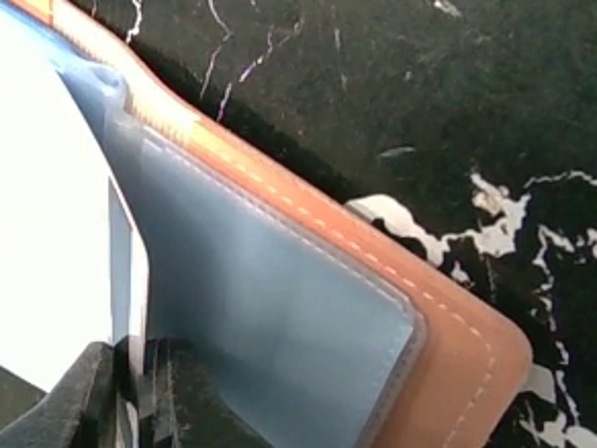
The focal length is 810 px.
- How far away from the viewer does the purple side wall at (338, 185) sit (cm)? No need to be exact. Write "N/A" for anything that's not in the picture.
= N/A
- Locate the card holder with one point. Write "N/A" for anything that's not in the picture.
= (452, 356)
- Need depth of pixel (207, 117) from the camera. Use cm. No need to be exact.
= 13
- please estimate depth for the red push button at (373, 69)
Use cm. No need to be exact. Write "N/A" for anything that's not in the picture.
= N/A
